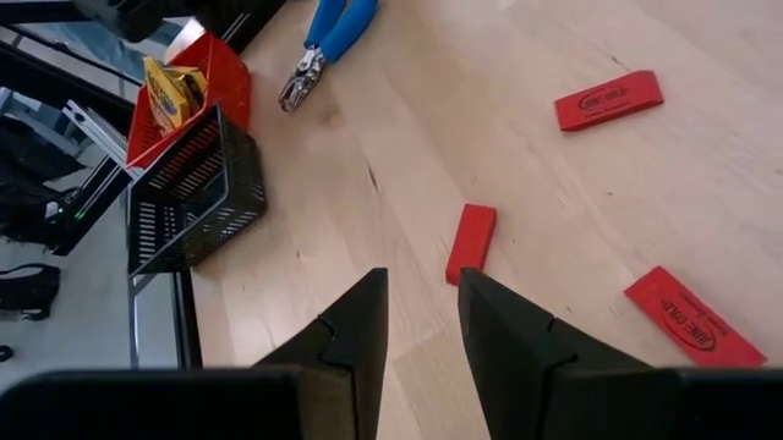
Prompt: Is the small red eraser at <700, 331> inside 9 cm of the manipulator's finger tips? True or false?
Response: False.

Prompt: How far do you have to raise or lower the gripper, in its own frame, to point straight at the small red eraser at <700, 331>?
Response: Down: 4.7 cm.

